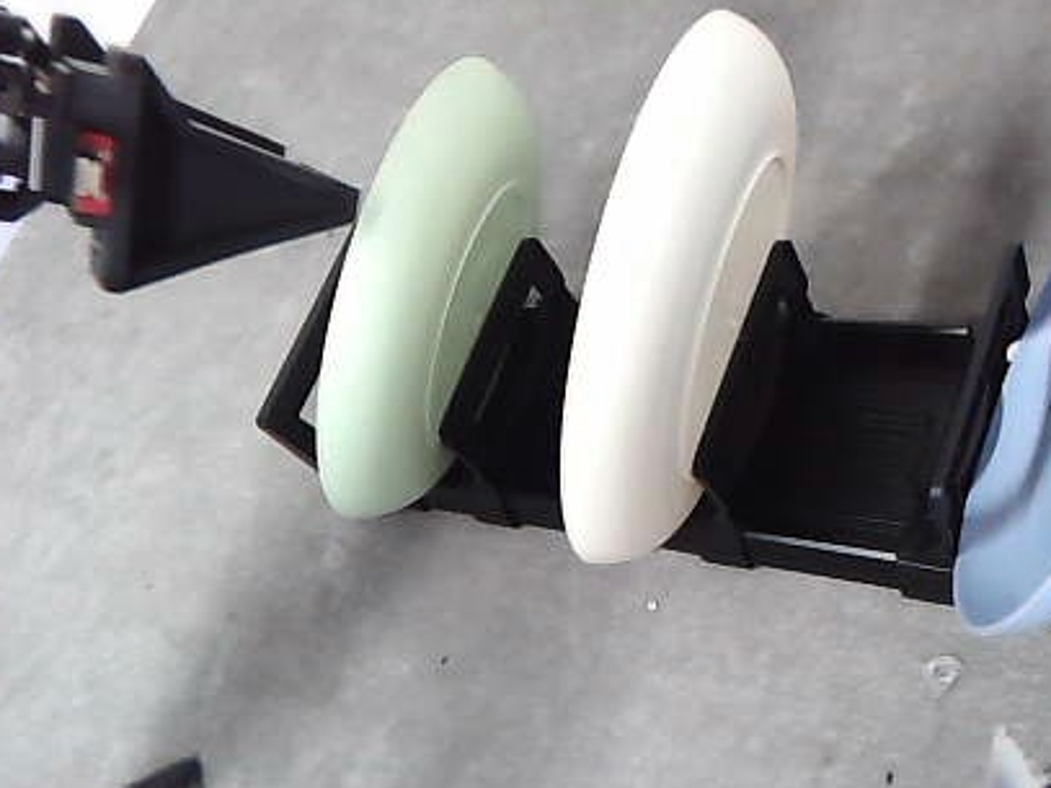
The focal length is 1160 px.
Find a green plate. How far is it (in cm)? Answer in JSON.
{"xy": [448, 210], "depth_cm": 43.9}
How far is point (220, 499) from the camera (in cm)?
66.4
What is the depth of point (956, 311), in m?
0.502
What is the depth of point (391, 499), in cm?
48.3
